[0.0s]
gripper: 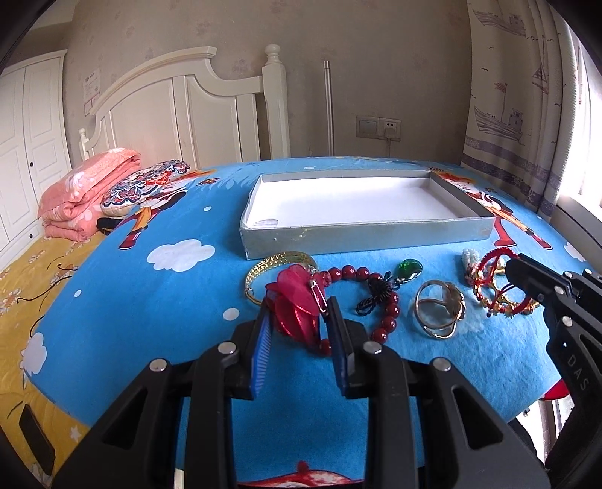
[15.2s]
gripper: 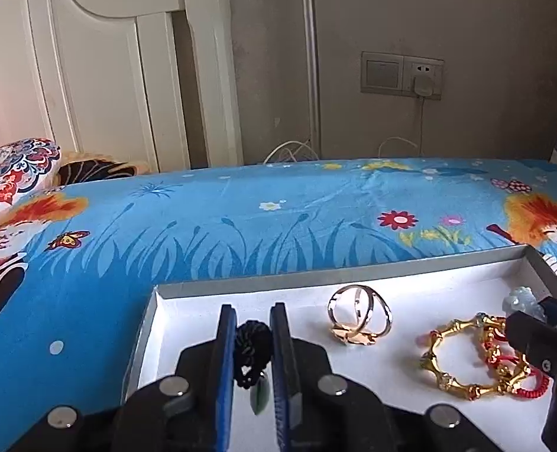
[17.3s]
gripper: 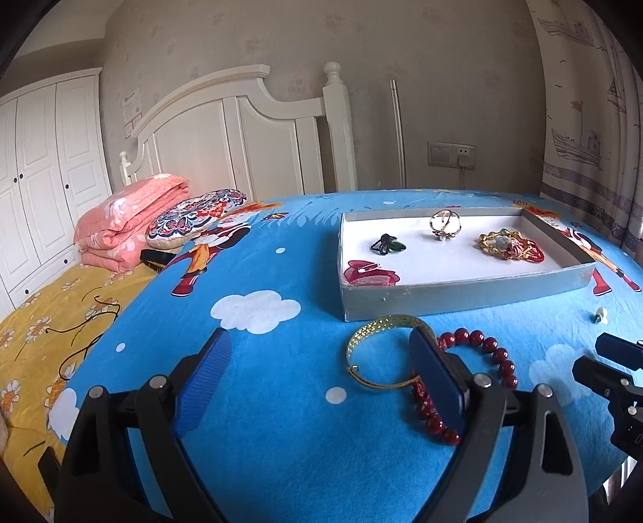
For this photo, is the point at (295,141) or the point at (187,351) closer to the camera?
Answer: the point at (187,351)
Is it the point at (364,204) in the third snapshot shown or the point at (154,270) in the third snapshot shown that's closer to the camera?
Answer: the point at (364,204) in the third snapshot shown
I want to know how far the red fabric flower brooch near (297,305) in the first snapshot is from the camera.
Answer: 10 centimeters
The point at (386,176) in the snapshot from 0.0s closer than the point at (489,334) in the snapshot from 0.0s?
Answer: nope
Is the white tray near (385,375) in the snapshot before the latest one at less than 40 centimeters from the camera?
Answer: yep
